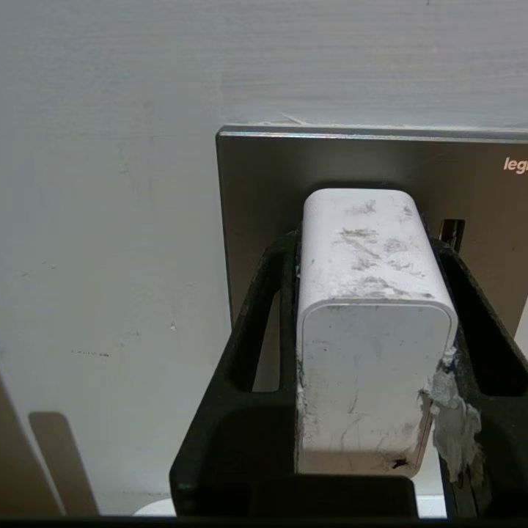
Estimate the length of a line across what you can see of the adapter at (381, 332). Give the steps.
True size ≈ 3.0 cm
Edge pixels: (296, 330), (455, 335)
Size in the image = √((455 − 296)² + (335 − 330)²) = 159 px
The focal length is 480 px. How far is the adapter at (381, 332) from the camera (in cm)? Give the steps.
Distance = focal length × true size ÷ size in the image = 480 × 3.0 ÷ 159 = 9.1 cm
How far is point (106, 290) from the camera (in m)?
0.14
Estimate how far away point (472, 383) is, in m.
0.08
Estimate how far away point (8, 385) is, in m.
0.17
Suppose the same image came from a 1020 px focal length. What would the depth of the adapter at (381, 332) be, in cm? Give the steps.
Distance = focal length × true size ÷ size in the image = 1020 × 3.0 ÷ 159 = 19.2 cm
